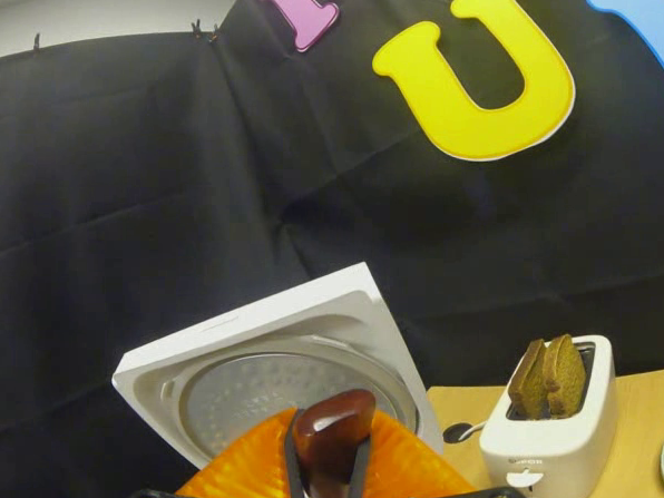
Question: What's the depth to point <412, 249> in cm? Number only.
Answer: 66.4

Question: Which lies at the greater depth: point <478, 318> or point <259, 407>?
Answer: point <478, 318>

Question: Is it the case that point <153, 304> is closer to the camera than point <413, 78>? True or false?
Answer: false

